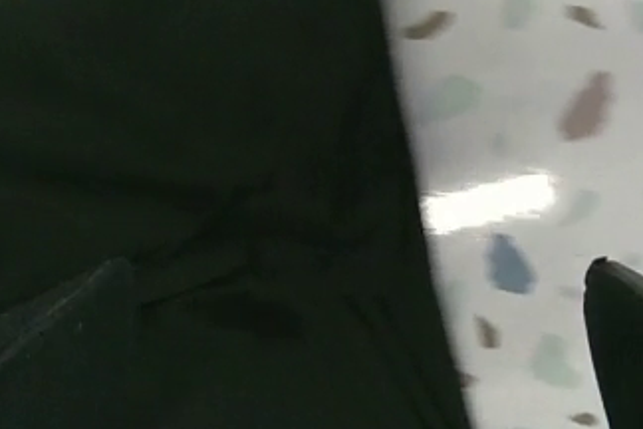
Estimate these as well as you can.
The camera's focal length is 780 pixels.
Input: How far does the hand have to reach forward to get level with the cloth at 179,114?
Output: ~0.077 m
Input: Would lining up on the cloth at 179,114 mean heading right?
Output: no
